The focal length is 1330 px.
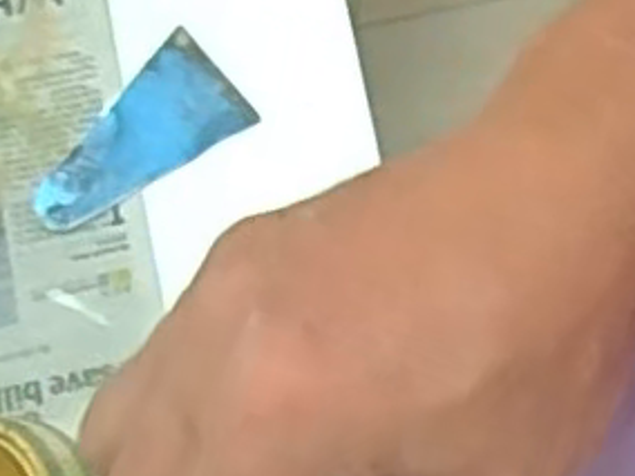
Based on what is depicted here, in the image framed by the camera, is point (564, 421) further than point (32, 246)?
No

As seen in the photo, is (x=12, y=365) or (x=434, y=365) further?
(x=12, y=365)

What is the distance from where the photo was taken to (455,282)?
0.850ft

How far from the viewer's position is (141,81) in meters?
0.567

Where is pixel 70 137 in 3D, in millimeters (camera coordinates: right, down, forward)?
(-104, -43, 562)

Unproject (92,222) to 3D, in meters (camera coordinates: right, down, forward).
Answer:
(-0.094, -0.007, 0.557)

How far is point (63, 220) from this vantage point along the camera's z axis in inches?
21.90

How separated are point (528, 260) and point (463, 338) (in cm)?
2.1

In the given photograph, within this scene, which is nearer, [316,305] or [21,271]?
[316,305]

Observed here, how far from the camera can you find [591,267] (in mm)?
262

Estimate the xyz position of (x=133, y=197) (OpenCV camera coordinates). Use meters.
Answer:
(-0.077, -0.017, 0.559)

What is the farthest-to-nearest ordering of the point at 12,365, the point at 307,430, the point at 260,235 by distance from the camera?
the point at 12,365 → the point at 260,235 → the point at 307,430

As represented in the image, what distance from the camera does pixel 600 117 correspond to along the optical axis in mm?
272

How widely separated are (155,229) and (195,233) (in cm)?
1.7

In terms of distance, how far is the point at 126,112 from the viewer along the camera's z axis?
56.4cm

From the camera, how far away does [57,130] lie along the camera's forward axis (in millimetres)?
562

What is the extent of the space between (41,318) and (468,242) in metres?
0.322

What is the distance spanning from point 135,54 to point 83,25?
0.025 m

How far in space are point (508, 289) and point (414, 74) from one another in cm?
115.5

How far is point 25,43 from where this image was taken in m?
0.568

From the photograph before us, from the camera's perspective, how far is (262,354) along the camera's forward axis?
0.251 m

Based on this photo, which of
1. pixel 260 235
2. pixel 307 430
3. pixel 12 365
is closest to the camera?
pixel 307 430

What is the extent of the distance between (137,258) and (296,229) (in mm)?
285
